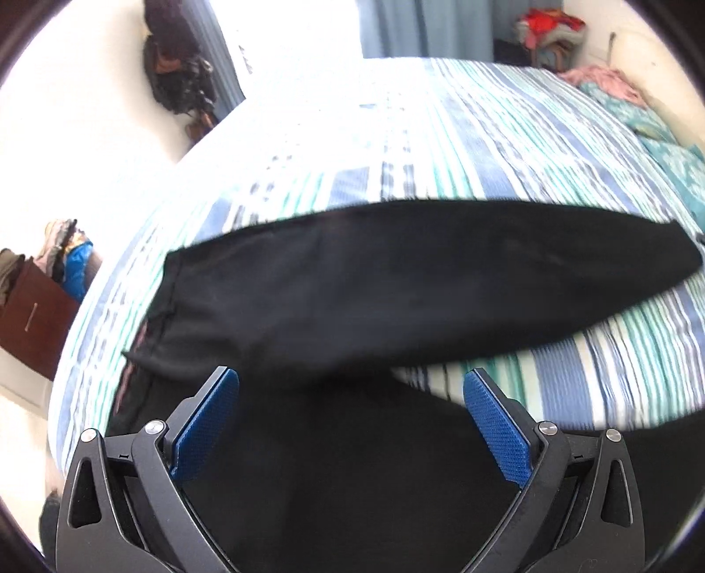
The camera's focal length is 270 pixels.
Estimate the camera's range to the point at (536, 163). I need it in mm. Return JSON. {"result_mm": 320}
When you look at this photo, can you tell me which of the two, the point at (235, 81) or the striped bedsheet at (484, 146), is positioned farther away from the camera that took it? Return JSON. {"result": "point at (235, 81)"}
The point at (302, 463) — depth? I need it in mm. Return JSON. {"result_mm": 141}
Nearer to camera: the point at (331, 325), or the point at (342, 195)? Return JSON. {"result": "point at (331, 325)"}
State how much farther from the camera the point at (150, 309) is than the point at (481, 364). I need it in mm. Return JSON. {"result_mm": 78}
